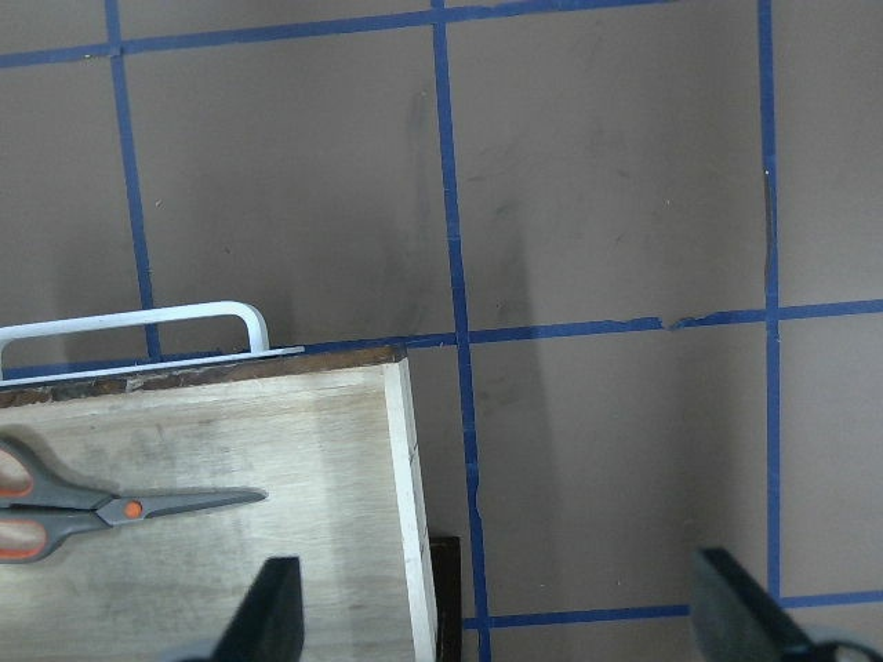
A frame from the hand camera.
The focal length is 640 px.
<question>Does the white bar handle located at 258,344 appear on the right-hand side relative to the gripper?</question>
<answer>no</answer>
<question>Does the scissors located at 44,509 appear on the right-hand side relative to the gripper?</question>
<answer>no</answer>
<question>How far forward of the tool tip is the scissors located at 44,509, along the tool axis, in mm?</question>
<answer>233 mm</answer>
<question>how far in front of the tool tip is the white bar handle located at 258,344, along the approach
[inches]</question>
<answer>8.2 in</answer>
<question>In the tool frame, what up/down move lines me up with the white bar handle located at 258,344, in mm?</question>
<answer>up by 32 mm</answer>
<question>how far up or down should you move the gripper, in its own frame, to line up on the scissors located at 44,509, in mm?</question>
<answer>down by 75 mm</answer>
